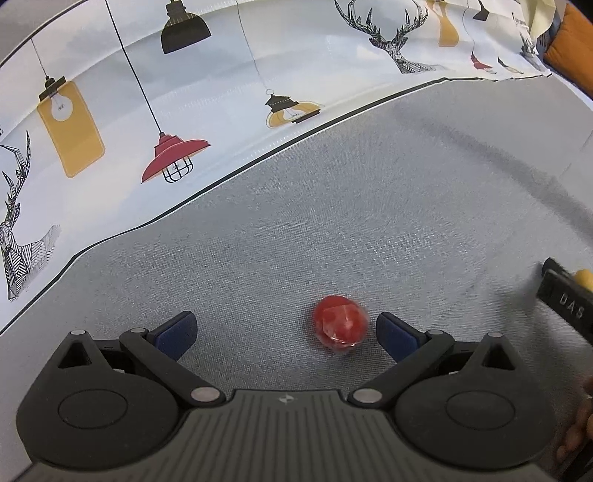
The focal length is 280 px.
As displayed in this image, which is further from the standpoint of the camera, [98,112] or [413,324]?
[98,112]

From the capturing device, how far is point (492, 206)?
0.186m

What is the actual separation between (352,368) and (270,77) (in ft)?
1.038

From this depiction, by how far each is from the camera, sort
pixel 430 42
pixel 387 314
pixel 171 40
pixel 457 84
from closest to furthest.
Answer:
1. pixel 387 314
2. pixel 171 40
3. pixel 457 84
4. pixel 430 42

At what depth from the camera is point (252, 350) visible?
15.4 cm

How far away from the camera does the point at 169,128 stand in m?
0.266

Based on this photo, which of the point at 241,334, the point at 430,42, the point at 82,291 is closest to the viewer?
the point at 241,334

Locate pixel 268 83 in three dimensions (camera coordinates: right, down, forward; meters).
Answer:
(-0.025, -0.196, 0.288)

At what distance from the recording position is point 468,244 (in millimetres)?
172

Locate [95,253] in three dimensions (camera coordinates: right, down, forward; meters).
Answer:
(-0.178, 0.005, 0.208)

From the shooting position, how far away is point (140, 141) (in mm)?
260

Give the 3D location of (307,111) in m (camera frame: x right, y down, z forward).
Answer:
(0.020, -0.147, 0.272)

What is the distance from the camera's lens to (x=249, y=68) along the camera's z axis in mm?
278

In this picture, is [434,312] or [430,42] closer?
[434,312]

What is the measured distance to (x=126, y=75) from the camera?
221mm

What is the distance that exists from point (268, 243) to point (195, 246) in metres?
0.056

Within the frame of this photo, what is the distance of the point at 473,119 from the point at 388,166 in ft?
0.534

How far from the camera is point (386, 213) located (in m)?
0.195

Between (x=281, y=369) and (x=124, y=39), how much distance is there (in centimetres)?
34.5

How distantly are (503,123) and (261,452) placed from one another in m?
0.400

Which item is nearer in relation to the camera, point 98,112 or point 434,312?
point 434,312

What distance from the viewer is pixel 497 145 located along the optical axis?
8.74 inches

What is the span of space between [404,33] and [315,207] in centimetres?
36.5
